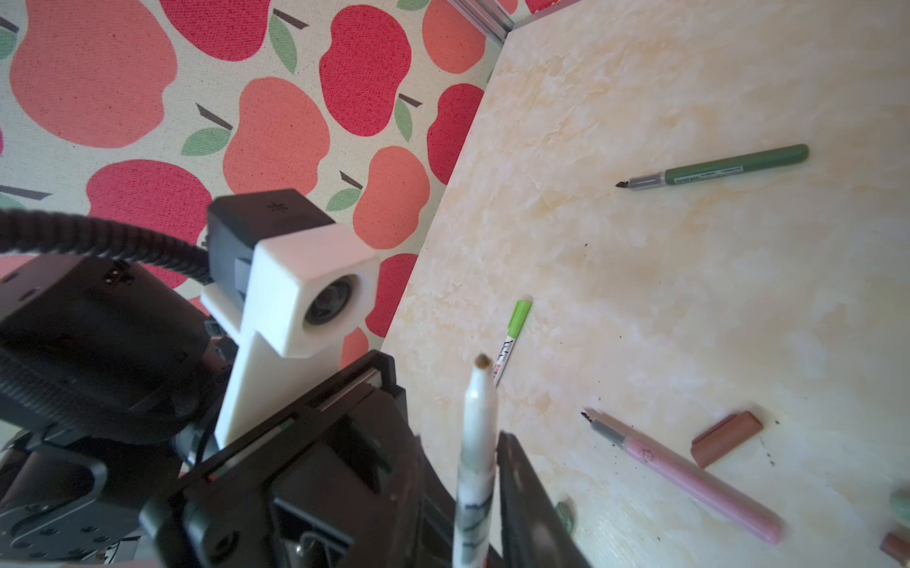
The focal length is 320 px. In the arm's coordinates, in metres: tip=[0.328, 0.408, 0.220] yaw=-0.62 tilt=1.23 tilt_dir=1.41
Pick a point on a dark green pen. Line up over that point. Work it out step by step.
Dark green pen: pixel (714, 166)
Spot straight below the gripper: (697, 459)
Error right in the image ≈ 0.075 m
Error up in the image ≈ 0.174 m
Image right, in the arm's axes = (cos(yaw), sin(yaw)) = (cos(-0.62), sin(-0.62)) = (0.814, -0.581)
Image up, in the arm's axes = (-sin(yaw), cos(yaw)) = (0.581, 0.814)
Move = error right × image right + error up × image up = 0.075 × (0.814, -0.581) + 0.174 × (0.581, 0.814) = (0.162, 0.098) m
Goal = tip + move = (0.328, 0.408) + (0.162, 0.098) = (0.490, 0.506) m
Distance to move = √(0.162² + 0.098²) = 0.189 m
Lined up before the move (within 0.02 m)? 0.189 ≥ 0.02, so no
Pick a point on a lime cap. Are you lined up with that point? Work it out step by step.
Lime cap: pixel (520, 318)
Spot straight below the gripper: (697, 459)
Error right in the image ≈ -0.128 m
Error up in the image ≈ 0.131 m
Image right, in the arm's axes = (cos(yaw), sin(yaw)) = (cos(-0.62), sin(-0.62)) = (0.814, -0.581)
Image up, in the arm's axes = (-sin(yaw), cos(yaw)) = (0.581, 0.814)
Move = error right × image right + error up × image up = -0.128 × (0.814, -0.581) + 0.131 × (0.581, 0.814) = (-0.028, 0.181) m
Goal = tip + move = (0.328, 0.408) + (-0.028, 0.181) = (0.300, 0.589) m
Distance to move = √((-0.028)² + 0.181²) = 0.183 m
Lined up (within 0.02 m)? 0.183 ≥ 0.02, so no
